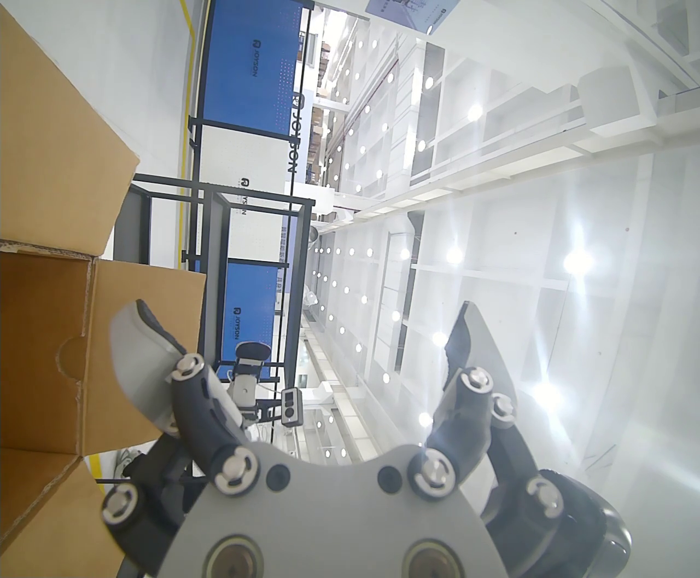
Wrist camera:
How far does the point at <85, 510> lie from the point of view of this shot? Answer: 25 centimeters.
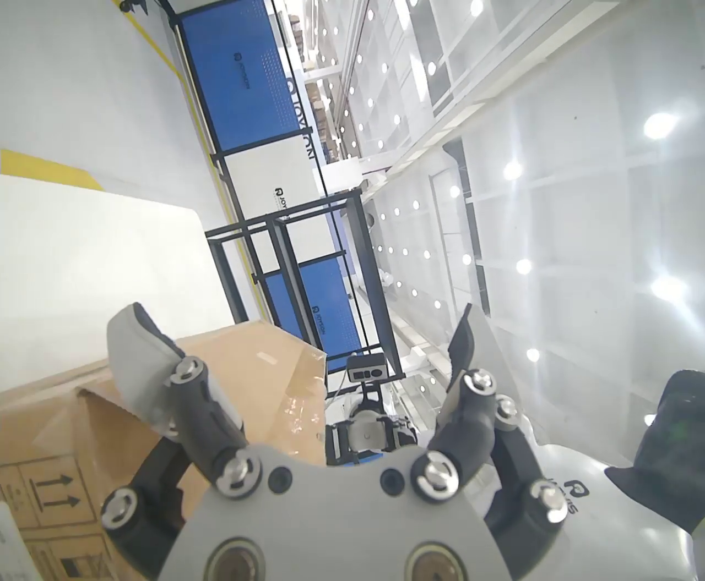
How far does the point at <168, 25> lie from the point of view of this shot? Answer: 234 centimeters.
